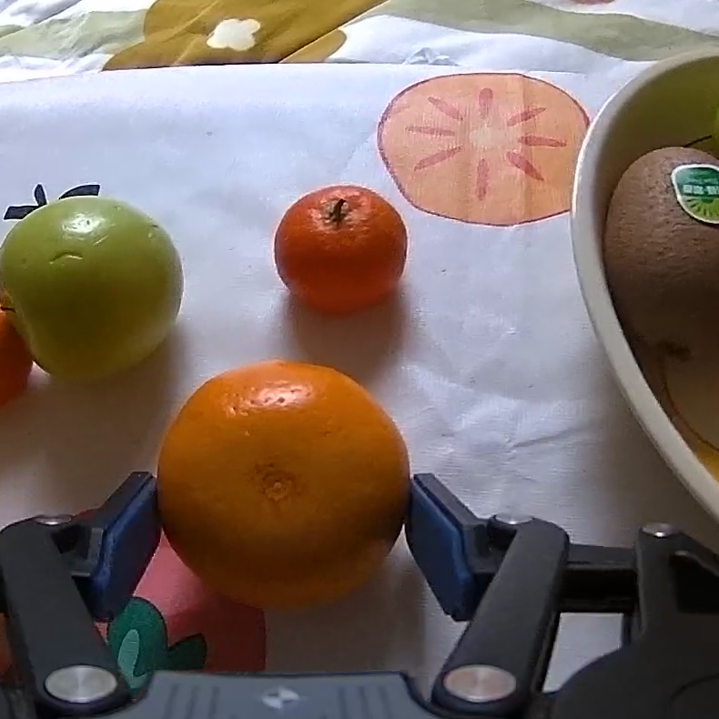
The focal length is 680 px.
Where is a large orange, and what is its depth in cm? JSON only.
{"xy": [283, 482], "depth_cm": 12.1}
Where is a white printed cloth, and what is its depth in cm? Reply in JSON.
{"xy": [233, 150], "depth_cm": 25.3}
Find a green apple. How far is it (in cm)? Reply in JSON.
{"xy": [87, 287], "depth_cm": 17.8}
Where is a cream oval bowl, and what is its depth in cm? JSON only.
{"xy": [624, 350], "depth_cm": 14.5}
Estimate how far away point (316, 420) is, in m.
0.126
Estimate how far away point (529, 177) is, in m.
0.220
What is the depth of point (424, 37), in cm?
53.1
